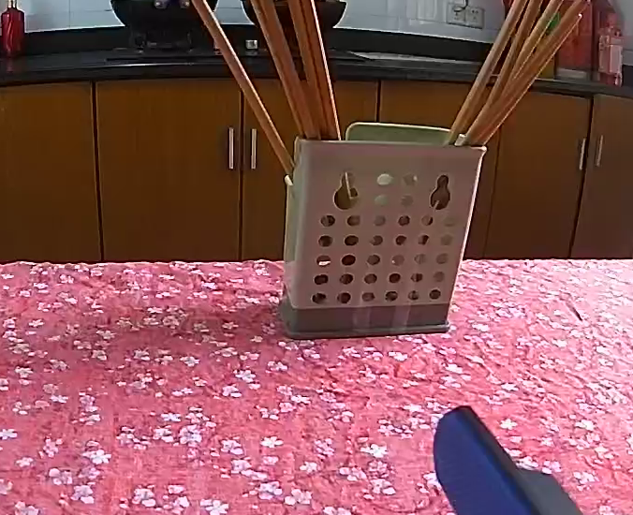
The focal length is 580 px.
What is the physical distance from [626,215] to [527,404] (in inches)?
76.79

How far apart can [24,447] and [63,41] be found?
1.82 m

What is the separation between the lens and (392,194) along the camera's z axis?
385 mm

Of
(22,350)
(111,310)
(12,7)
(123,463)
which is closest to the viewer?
(123,463)

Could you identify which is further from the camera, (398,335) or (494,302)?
(494,302)

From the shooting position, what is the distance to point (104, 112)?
1.35 meters

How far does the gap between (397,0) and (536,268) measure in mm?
1738

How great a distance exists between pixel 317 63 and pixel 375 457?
0.23 metres

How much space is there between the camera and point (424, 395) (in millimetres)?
357

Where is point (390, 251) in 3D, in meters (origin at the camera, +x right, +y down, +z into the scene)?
(0.053, -0.004, 0.404)

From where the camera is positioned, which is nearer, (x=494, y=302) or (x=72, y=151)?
(x=494, y=302)

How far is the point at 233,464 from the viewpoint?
0.928ft

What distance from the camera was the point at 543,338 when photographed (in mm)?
445

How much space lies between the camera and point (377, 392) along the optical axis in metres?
0.36

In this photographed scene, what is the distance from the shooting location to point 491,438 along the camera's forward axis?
0.331 feet

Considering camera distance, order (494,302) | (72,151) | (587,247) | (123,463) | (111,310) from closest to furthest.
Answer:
(123,463)
(111,310)
(494,302)
(72,151)
(587,247)

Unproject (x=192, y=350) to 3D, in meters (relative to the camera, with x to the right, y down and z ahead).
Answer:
(-0.084, 0.064, 0.383)

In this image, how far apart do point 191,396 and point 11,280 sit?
23.0 cm

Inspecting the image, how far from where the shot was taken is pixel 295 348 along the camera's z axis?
402 millimetres

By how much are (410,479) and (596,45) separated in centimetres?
209.2

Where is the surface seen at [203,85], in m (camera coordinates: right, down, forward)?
(-0.277, -0.439, 1.402)

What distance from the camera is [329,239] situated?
39.3 cm

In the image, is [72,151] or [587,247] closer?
[72,151]
